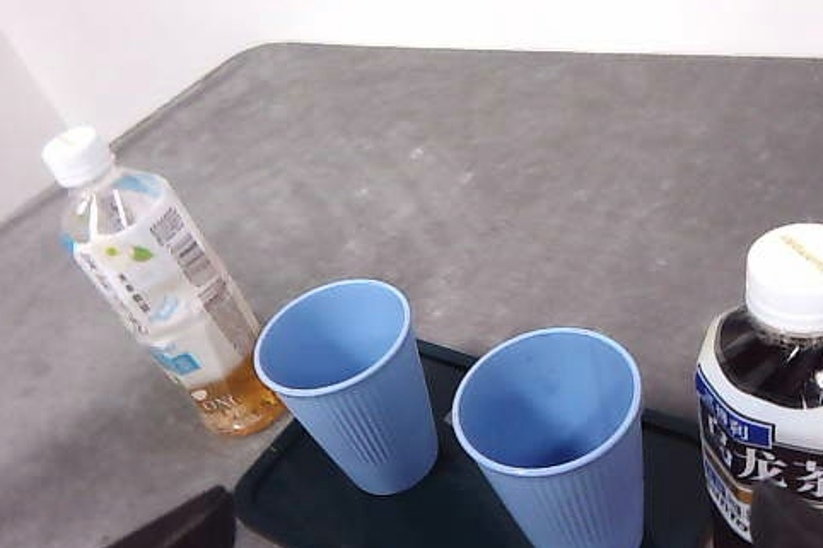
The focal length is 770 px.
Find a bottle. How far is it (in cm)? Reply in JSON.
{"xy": [130, 233], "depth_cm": 40.3}
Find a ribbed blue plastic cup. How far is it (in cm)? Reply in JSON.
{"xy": [548, 407], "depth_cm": 37.8}
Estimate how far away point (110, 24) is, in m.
1.124
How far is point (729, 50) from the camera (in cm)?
70.2
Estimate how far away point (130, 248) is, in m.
0.407
